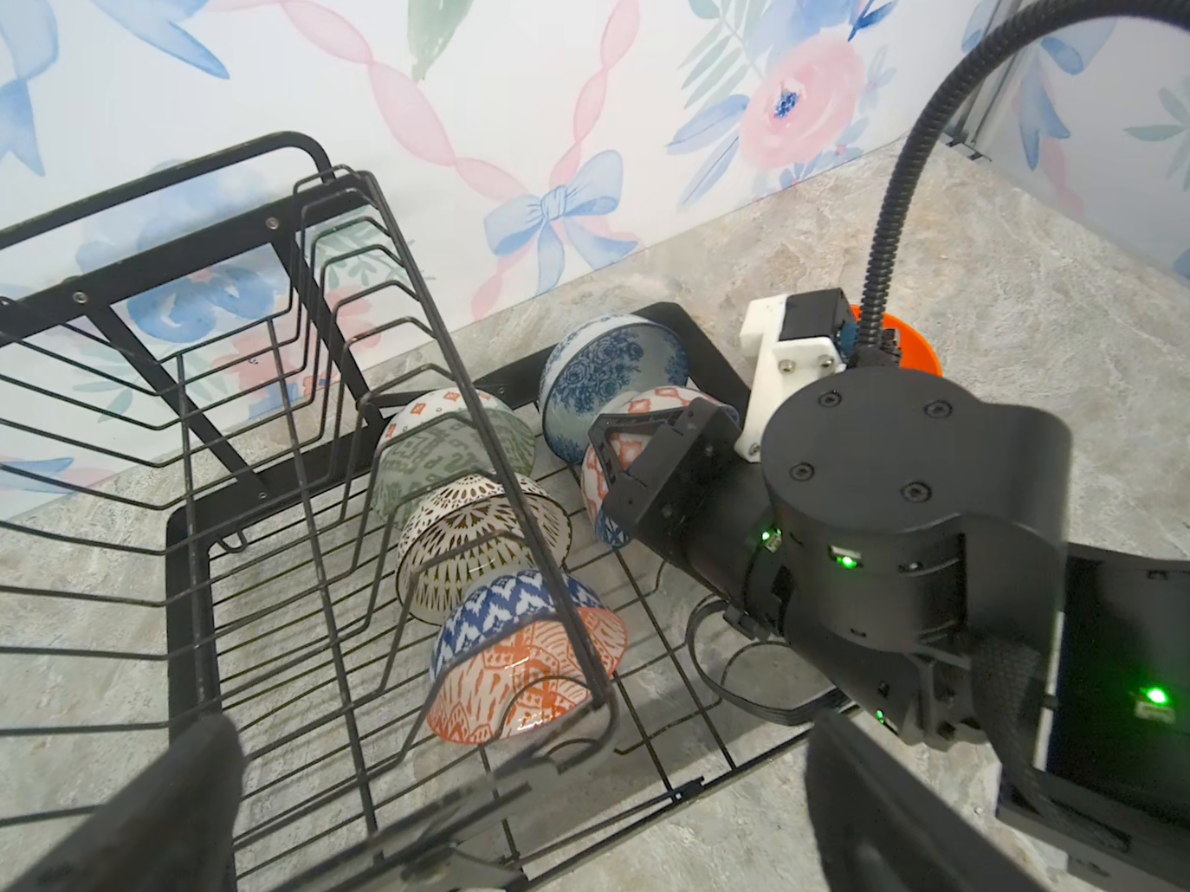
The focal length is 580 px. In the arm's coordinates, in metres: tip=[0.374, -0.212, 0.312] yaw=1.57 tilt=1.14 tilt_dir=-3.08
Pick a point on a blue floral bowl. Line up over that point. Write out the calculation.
Blue floral bowl: pixel (620, 355)
Spot straight below the gripper: (588, 862)
Gap right in the image ≈ 0.047 m
Gap up in the image ≈ 0.265 m
Image right, in the arm's axes = (cos(yaw), sin(yaw)) = (cos(1.57), sin(1.57)) = (0.001, 1.000)
Image up, in the arm's axes = (-sin(yaw), cos(yaw)) = (-1.000, 0.001)
Move = gap right · image right + gap up · image up = 0.047 · (0.001, 1.000) + 0.265 · (-1.000, 0.001) = (-0.265, 0.047) m
Target = tip + move = (0.374, -0.212) + (-0.265, 0.047) = (0.109, -0.165) m
Distance to move = √((-0.265)² + 0.047²) = 0.269 m
Lined up before the move (within 0.02 m)? 0.269 ≥ 0.02, so no
